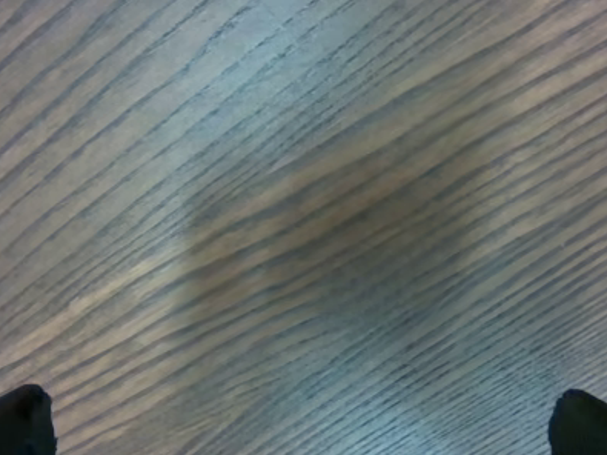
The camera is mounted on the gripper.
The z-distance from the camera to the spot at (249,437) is 7.9 inches.
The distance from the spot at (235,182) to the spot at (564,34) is 4.8 inches.
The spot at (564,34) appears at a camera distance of 6.5 inches.
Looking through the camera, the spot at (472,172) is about 6.9 inches away.
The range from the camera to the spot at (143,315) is 7.6 inches.
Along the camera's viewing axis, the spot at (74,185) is 7.3 inches out.
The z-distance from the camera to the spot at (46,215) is 7.4 inches.
